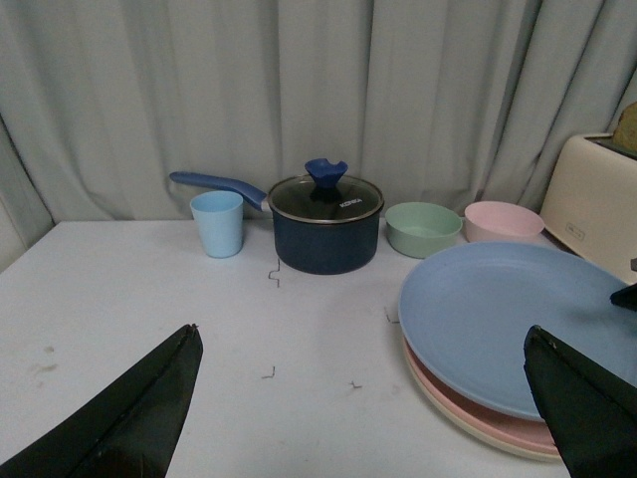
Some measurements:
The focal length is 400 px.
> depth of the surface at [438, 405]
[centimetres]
35.8 cm
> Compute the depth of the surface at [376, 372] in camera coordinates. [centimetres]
41.8 cm
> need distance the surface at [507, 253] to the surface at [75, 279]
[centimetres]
59.3 cm
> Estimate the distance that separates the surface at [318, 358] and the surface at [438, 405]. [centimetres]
13.5 cm
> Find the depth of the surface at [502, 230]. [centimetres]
66.8 cm
